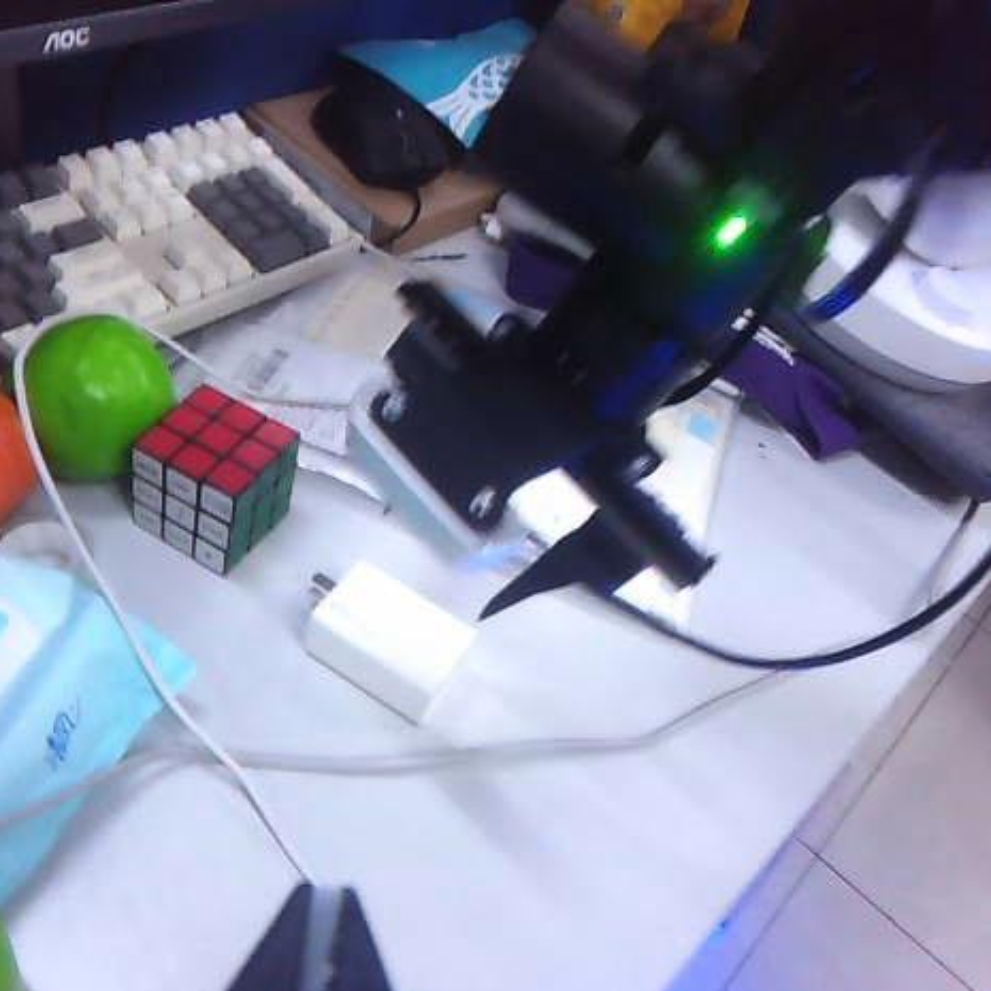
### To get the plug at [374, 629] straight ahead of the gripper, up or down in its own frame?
down

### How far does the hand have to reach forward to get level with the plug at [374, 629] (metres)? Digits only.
0.299

